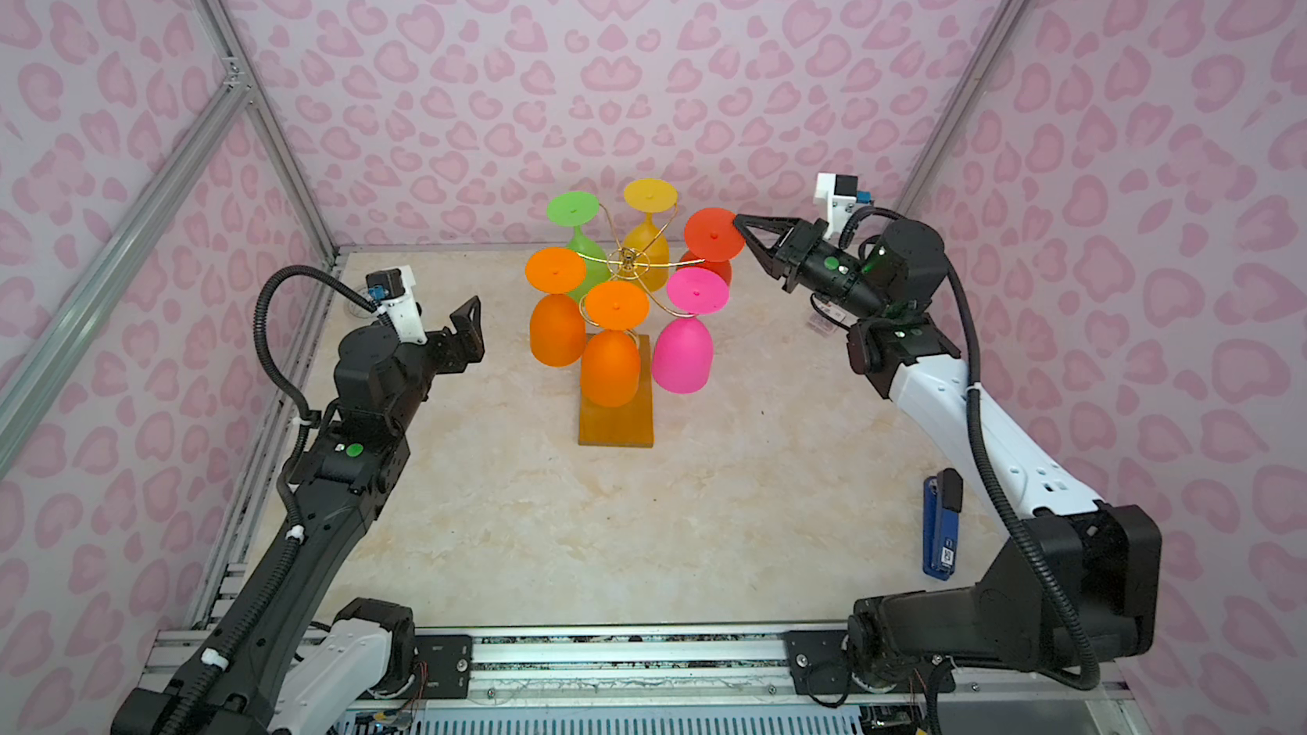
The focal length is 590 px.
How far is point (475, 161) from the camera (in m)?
1.11
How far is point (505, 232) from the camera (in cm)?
123.8
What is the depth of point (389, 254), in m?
1.22
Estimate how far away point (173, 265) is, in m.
0.82
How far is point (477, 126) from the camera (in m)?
1.05
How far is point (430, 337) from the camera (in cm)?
66.4
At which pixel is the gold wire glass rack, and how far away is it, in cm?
(599, 426), 94.7 cm
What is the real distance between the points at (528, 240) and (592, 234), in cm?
13.7
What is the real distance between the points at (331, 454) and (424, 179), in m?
0.69
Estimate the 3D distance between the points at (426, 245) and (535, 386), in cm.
44.3
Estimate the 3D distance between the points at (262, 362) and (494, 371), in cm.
54.4
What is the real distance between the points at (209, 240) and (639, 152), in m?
0.73
